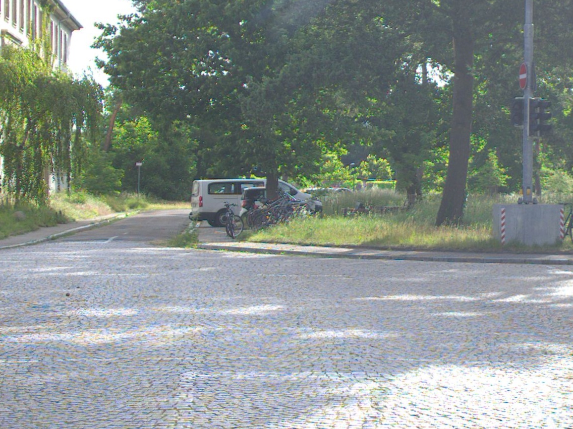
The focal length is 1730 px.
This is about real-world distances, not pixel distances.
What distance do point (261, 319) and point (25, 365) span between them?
187 inches

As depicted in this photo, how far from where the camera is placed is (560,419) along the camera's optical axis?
11.9 meters

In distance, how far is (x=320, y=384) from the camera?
13378mm

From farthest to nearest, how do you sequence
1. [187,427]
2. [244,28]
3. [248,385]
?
[244,28] > [248,385] > [187,427]

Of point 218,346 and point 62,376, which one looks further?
point 218,346

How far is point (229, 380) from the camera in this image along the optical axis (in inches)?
529

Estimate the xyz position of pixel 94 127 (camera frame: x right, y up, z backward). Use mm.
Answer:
(-7589, 3414, -68490)

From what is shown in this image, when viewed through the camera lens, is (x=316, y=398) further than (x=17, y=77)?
No

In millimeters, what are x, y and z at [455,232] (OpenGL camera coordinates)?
(4010, -431, -40984)

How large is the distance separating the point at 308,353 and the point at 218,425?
469cm

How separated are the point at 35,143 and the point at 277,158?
14.5 m

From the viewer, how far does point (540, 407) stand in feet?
40.9

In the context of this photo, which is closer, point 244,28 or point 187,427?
point 187,427

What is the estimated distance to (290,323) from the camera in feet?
61.8

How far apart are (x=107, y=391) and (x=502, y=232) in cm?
3355

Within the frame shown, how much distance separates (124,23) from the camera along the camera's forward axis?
58.3m

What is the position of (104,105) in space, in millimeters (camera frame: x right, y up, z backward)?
(-7210, 4276, -68860)

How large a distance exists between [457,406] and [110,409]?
2449mm

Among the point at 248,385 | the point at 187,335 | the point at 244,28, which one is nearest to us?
the point at 248,385

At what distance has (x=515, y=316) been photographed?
20389mm

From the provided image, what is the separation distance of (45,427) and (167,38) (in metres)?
48.1

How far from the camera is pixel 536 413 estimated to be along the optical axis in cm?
1207

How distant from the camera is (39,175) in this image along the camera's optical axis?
68.8 m
